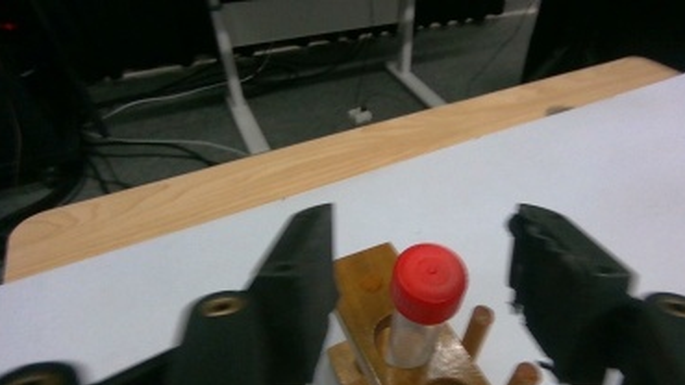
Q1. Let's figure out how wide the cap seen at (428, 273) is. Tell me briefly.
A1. Best guess: 20 millimeters.

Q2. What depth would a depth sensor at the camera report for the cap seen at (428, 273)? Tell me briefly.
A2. The depth is 110 millimeters.

